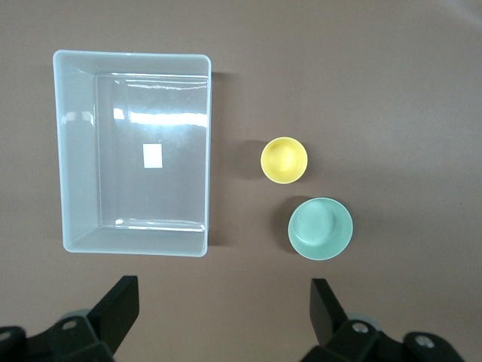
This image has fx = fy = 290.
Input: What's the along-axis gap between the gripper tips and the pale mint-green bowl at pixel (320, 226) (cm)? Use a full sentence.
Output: Depth-wise, along the approach, the pale mint-green bowl at pixel (320, 226) lies in front of the fingers by 41.5 cm.
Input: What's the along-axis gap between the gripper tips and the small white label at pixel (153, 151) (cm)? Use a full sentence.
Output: Depth-wise, along the approach, the small white label at pixel (153, 151) lies in front of the fingers by 40.4 cm.
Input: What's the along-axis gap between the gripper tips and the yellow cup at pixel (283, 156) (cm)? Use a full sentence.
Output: Depth-wise, along the approach, the yellow cup at pixel (283, 156) lies in front of the fingers by 40.0 cm.
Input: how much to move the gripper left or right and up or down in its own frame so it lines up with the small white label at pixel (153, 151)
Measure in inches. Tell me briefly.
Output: Move 6.4 in to the left and 3.6 in up.
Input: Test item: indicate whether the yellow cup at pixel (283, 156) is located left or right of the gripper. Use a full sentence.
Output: The yellow cup at pixel (283, 156) is positioned to the gripper's right.
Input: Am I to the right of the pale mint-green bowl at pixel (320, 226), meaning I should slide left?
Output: No.
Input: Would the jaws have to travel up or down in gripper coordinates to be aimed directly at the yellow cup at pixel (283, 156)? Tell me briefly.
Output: Move the gripper up.
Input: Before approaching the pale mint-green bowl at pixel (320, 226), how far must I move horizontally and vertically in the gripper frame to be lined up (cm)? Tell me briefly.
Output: You'd move 16.3 cm to the right and 5.9 cm down.
